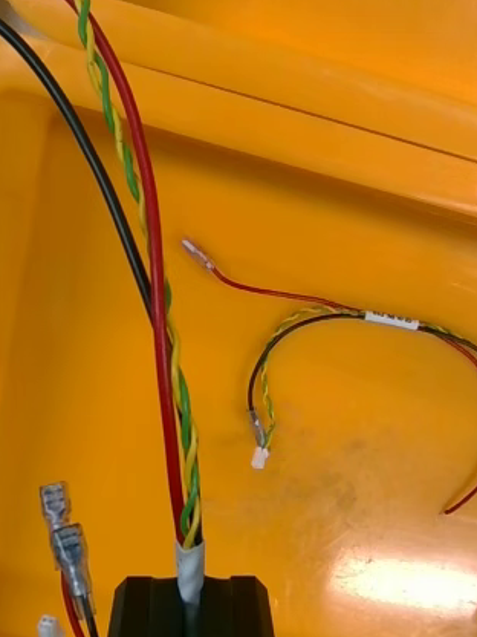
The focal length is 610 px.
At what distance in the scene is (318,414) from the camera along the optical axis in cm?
27.8

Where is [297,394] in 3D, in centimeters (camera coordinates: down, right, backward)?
(3.4, 2.6, -27.5)

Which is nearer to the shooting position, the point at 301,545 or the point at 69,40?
the point at 69,40

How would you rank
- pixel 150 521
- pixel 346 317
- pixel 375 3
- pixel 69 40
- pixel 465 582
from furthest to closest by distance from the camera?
pixel 465 582, pixel 150 521, pixel 346 317, pixel 375 3, pixel 69 40

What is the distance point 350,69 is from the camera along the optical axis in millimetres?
176

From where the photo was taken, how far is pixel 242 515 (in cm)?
29.4

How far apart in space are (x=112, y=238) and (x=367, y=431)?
0.144m

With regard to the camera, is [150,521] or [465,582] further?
[465,582]

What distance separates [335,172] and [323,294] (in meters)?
0.086

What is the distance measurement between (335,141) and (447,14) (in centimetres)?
9.4

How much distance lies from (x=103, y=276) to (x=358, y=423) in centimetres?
13.3

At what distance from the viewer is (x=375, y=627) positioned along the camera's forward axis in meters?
0.321

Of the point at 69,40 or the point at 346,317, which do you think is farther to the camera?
the point at 346,317

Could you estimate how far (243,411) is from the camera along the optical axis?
0.904 feet

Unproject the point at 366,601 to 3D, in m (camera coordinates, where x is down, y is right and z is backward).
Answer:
(0.144, 0.065, -0.315)

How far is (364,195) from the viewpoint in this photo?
0.812 feet

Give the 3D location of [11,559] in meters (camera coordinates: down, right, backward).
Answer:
(0.121, -0.114, -0.298)

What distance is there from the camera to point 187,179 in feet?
0.791

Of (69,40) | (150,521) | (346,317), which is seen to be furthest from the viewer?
(150,521)

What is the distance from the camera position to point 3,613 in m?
0.308

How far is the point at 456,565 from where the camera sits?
0.311 m

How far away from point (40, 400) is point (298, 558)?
148 mm

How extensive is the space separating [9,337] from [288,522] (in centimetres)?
15.8
